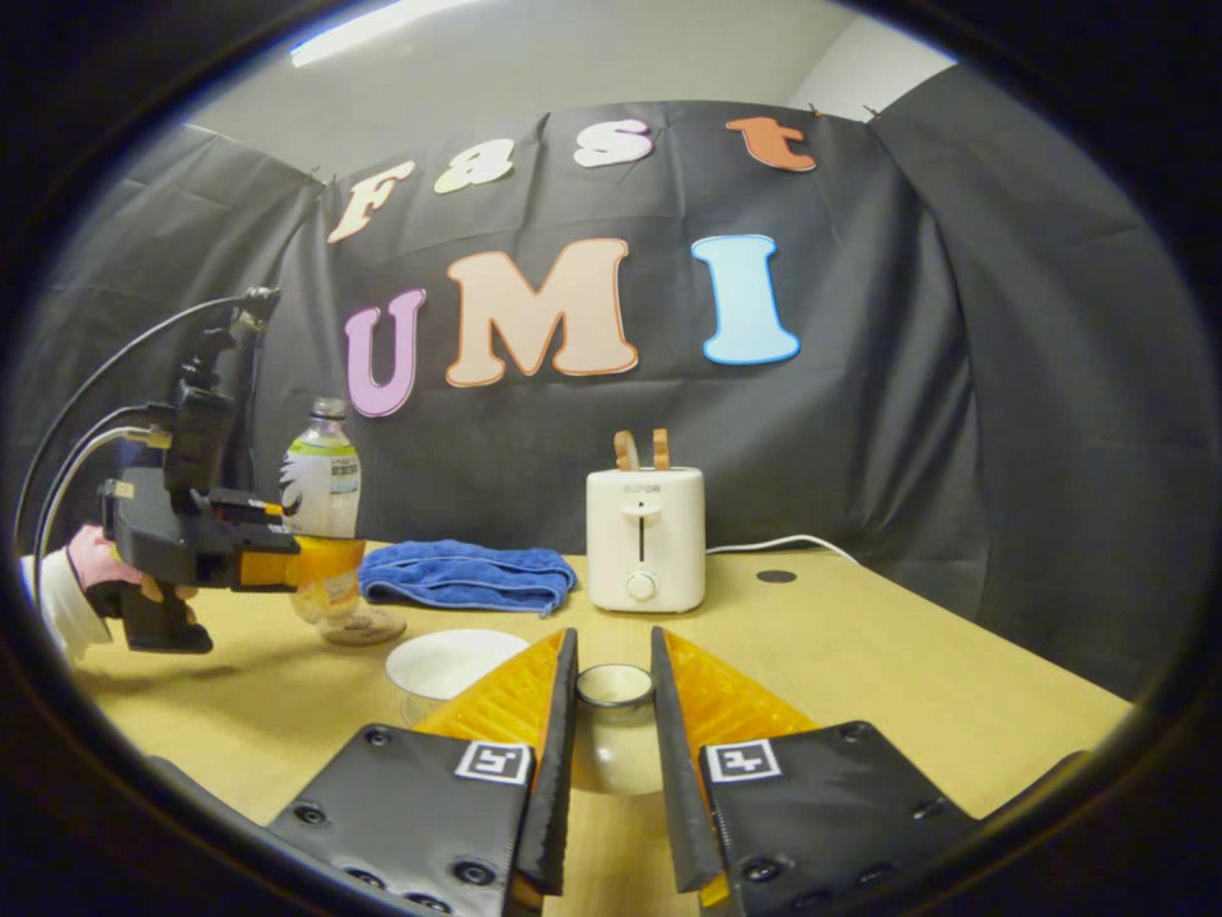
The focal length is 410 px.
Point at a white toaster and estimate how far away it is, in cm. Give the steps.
Position in the image: (648, 533)
Edge pixels: (587, 540), (704, 540)
Apparent span = 704 - 587 = 117 px
Physical span ~ 12.9 cm
Distance from the camera = focal length * physical span / apparent span = 410 * 12.9 / 117 = 45.2 cm
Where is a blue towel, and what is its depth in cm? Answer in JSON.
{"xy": [449, 575], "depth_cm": 47.2}
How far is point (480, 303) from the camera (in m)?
0.814
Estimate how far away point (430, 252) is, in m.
0.840
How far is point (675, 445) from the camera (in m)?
0.756
